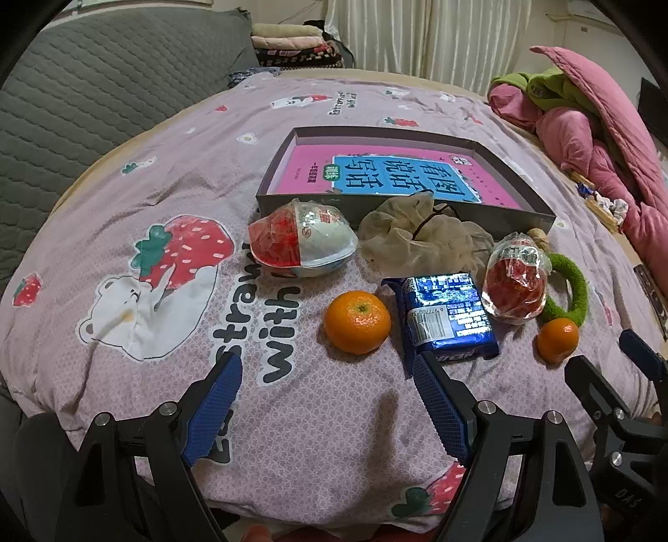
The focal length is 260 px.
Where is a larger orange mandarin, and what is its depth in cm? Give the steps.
Position in the image: (357, 322)
Endpoints: (326, 337), (386, 308)
Apparent size = √((386 - 326)² + (337 - 308)²) = 67 px
Physical size ≈ 3.9 cm
Depth = focal length · physical size / apparent size = 260 · 3.9 / 67 = 15.1 cm
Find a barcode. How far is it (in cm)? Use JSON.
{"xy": [443, 318], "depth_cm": 14.3}
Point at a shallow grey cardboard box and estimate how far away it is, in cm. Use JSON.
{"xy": [445, 210], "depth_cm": 18.5}
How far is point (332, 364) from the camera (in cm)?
14.8
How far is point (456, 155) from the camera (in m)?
0.337
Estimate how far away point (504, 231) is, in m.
0.204
